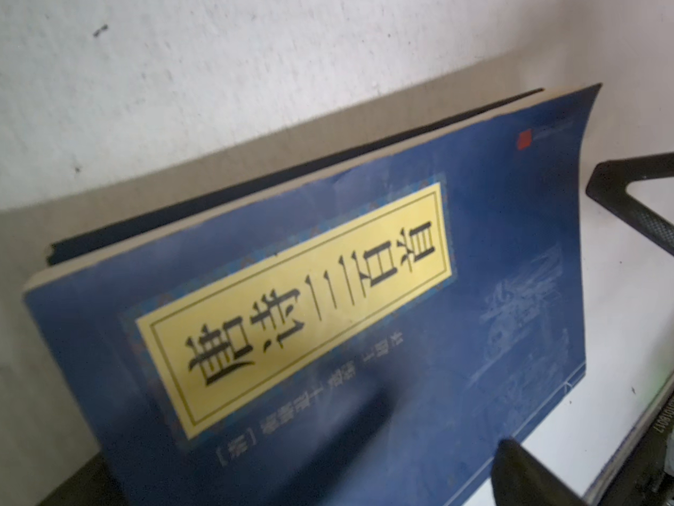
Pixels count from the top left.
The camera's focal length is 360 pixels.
**Along the gripper's forward direction, how far do the fingertips have left to the book located at (304, 338)?**
0.3 inches.

**Compute the lateral displacement of the book located at (304, 338) from the center of the fingertips.**
0.1 inches to the left.

